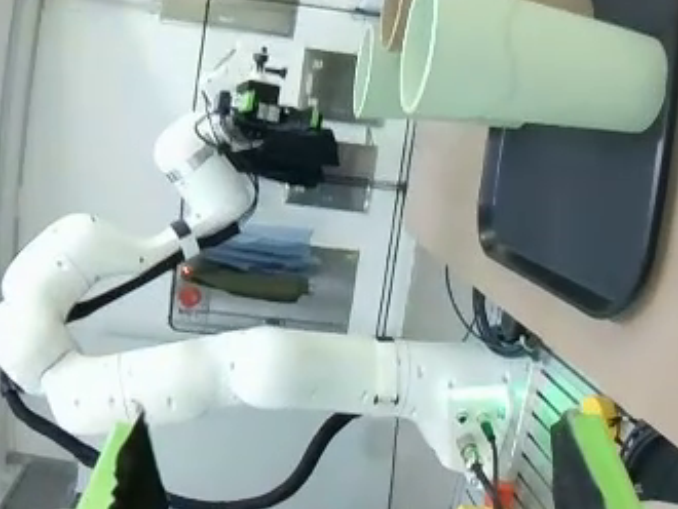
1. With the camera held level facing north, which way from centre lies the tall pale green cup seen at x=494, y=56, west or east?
east
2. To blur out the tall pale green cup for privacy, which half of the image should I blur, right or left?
right
